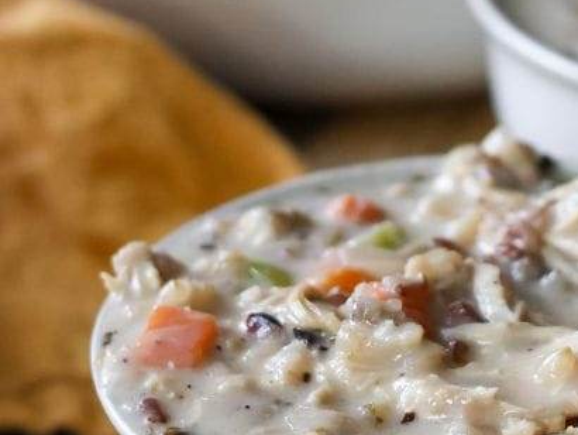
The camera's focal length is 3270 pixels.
Operator: How broad is the diced carrot located at (176, 338) in metres?
Robot: 0.014 m
